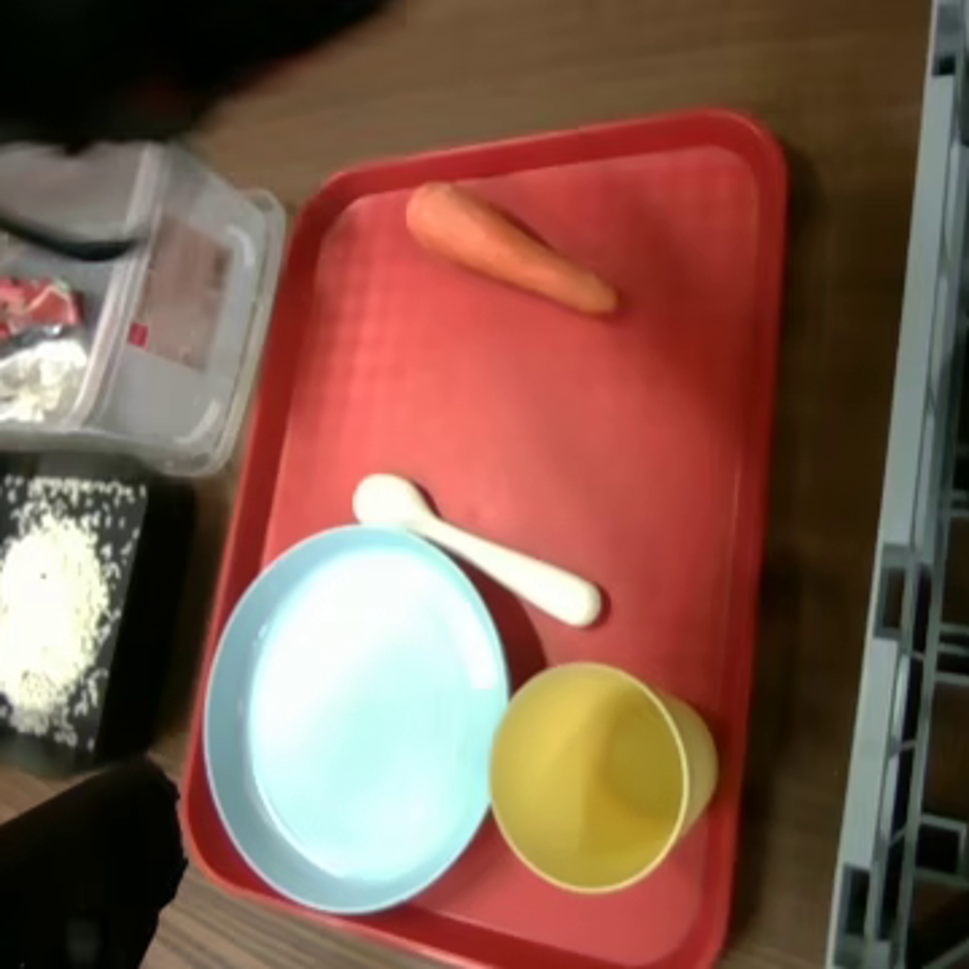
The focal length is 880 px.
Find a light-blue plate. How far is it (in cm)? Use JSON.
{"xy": [353, 709], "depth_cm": 44.9}
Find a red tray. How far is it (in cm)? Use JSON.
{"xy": [574, 426], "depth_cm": 43.3}
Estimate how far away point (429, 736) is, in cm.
42.6
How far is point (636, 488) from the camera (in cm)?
41.2
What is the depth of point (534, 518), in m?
0.43
